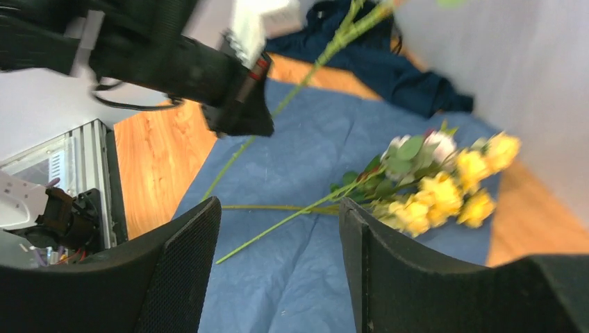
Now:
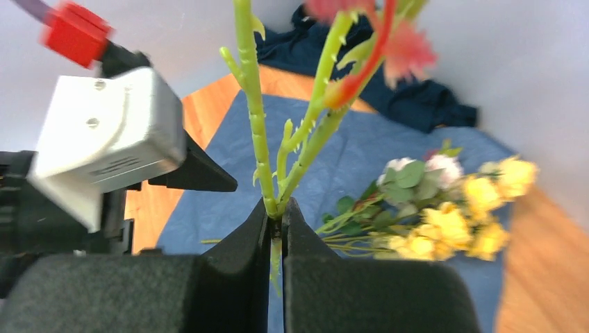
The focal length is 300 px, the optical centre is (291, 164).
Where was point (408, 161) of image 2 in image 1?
[408, 138]
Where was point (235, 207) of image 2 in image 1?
[249, 179]
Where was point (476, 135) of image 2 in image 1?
[471, 120]
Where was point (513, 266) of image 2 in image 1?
[499, 233]
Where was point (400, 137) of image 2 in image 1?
[402, 121]
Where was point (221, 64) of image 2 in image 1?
hidden
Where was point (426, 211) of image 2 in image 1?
[423, 180]
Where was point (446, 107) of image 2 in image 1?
[445, 94]
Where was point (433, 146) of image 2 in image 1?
[431, 127]
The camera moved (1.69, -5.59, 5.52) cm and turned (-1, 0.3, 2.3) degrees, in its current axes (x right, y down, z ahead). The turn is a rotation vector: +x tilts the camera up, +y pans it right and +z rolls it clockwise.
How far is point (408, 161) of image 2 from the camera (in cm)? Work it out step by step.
Match in image 1: (408, 138)
Lens distortion: small
Without the rotation = (408, 138) rotated by (1, -0.3, -2.3) degrees = (405, 128)
Disparity in y = 128 - 161 = -33 px
Pixels from centre = 128 - 164 = -36 px
Depth = (focal length · move down - pixels from centre · move ahead) / disparity = (300 · (-5.59) - (-36) · 5.52) / (-33) = (-1677 - (-198.72)) / (-33) = -1478.28 / (-33) = 44.8 cm
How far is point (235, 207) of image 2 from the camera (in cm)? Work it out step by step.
Match in image 1: (249, 179)
Lens distortion: small
Without the rotation = (249, 179) rotated by (1, -0.3, -2.3) degrees = (248, 175)
Disparity in y = 175 - 207 = -32 px
Pixels from centre = 175 - 164 = 11 px
Depth = (focal length · move down - pixels from centre · move ahead) / disparity = (300 · (-5.59) - 11 · 5.52) / (-32) = (-1677 - 60.72) / (-32) = -1737.72 / (-32) = 54.3 cm
